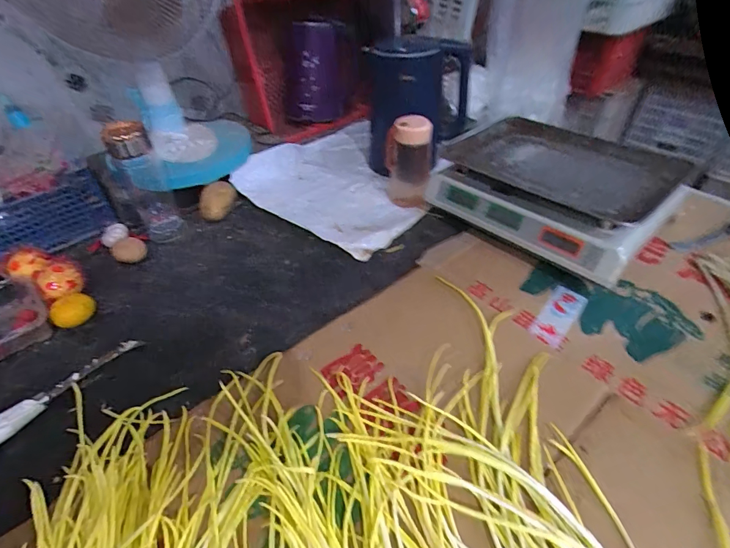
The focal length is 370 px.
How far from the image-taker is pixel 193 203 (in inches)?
28.35

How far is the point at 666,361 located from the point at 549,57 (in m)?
1.02

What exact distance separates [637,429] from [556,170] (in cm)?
35.8

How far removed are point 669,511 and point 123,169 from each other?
0.90m

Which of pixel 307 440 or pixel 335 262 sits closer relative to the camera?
pixel 307 440

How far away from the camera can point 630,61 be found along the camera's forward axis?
139.7 cm

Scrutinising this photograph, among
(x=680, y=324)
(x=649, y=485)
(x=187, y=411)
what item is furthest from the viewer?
(x=680, y=324)

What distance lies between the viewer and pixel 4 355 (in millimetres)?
502

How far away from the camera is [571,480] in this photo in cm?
35.8

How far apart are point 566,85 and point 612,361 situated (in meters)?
1.04

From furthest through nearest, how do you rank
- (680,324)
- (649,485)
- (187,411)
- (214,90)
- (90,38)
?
(214,90) → (90,38) → (680,324) → (187,411) → (649,485)

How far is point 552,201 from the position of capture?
521 mm

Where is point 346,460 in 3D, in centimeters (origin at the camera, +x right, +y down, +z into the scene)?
(-1.9, 18.6, 37.2)

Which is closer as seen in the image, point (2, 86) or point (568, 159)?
point (568, 159)

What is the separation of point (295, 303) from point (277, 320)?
3.9cm

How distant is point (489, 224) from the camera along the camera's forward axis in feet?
1.90

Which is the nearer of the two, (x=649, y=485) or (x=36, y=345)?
(x=649, y=485)

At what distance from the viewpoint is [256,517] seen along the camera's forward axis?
35.0 cm

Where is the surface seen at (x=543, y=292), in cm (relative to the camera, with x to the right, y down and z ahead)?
(25.6, 2.7, 53.6)

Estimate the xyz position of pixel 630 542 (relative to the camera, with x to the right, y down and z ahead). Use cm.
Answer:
(22.8, 23.1, 32.1)

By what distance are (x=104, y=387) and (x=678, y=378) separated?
0.68 metres

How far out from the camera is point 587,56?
1327 millimetres

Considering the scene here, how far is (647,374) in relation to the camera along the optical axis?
0.44 metres
